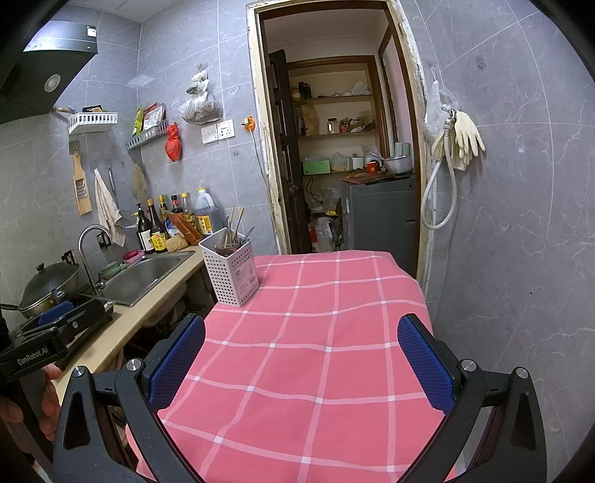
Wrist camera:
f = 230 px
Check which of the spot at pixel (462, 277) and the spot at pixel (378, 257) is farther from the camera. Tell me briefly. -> It's the spot at pixel (462, 277).
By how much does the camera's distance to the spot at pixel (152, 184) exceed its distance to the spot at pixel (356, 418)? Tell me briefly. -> Something like 0.845 m.
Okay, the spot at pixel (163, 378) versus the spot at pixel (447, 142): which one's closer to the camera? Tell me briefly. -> It's the spot at pixel (163, 378).
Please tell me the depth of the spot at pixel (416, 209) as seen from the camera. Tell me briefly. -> The camera is 1.031 m from the spot at pixel (416, 209).
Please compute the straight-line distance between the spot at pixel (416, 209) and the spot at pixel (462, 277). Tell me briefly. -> My estimate is 0.409 m.
